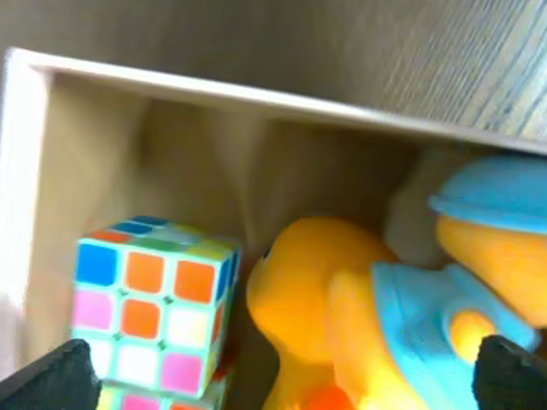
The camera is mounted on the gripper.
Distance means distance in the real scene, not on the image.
The direct distance between the point at 104,57 and the point at 139,128 works out to 4.1 cm.
Going straight from the point at 364,267 to the point at 354,239 covers 1.8 cm.
In this photo, of the point at 364,267 and the point at 104,57, the one closer to the camera is the point at 364,267.
Out of the point at 139,128 and the point at 93,163, closest to the camera is the point at 93,163.
The point at 73,246 is at a depth of 17.6 cm.
From where the picture was taken, the point at 226,48 is about 22.2 cm away.
